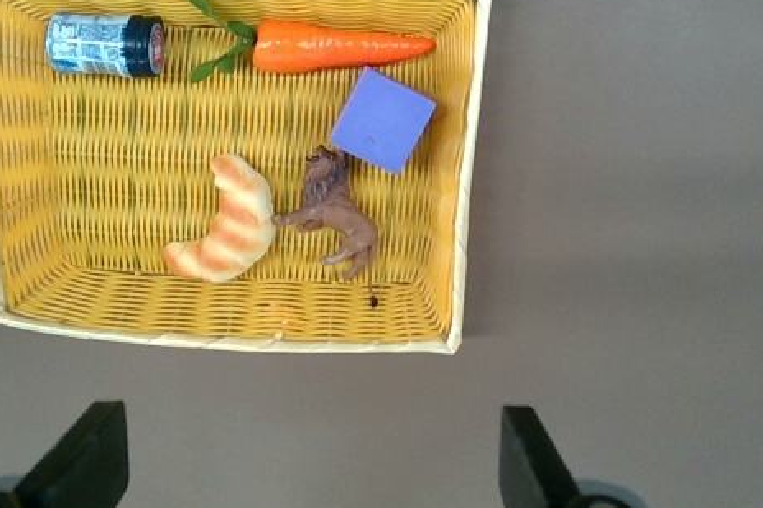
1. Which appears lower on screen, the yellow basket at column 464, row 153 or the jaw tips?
The jaw tips are lower in the picture.
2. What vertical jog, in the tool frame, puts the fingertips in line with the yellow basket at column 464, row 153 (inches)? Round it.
The gripper should go 2 inches up.
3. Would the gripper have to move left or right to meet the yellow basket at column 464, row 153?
Hmm, right.
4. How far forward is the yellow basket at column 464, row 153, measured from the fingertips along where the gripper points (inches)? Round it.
The yellow basket at column 464, row 153 is 12 inches ahead.
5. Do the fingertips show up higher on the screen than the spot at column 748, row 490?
Yes.
